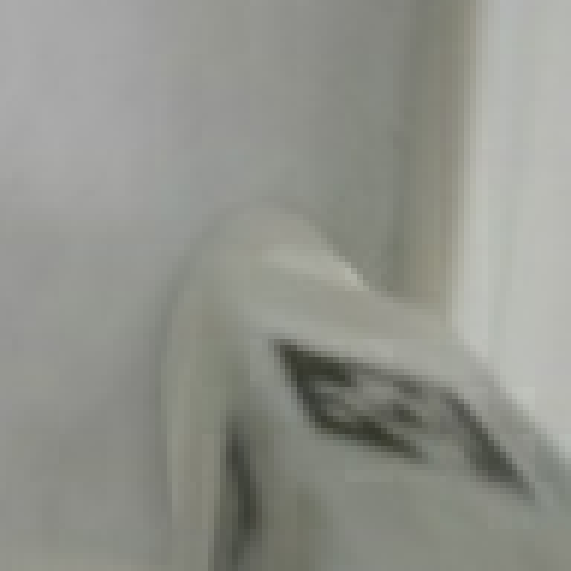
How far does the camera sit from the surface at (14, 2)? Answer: The depth is 0.137 m.
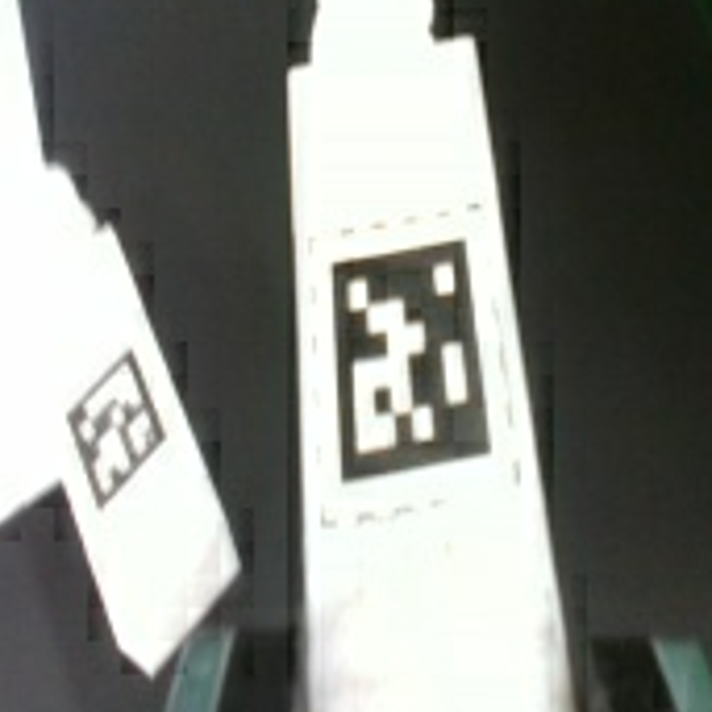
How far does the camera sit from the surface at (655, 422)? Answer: The depth is 0.221 m.
